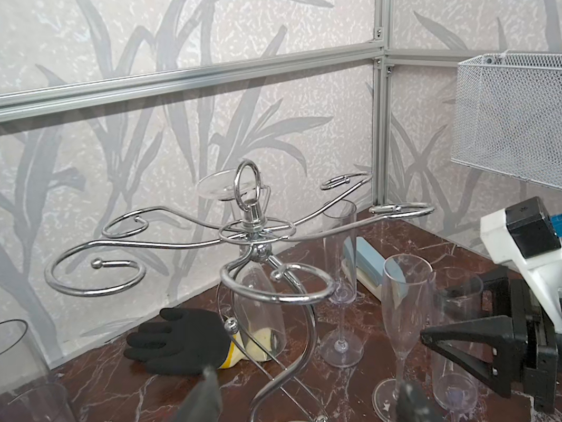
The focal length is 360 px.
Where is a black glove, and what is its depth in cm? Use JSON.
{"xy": [183, 344], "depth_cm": 56.2}
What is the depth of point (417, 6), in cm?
79.0
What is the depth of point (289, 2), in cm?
71.1
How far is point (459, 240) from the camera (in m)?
0.885
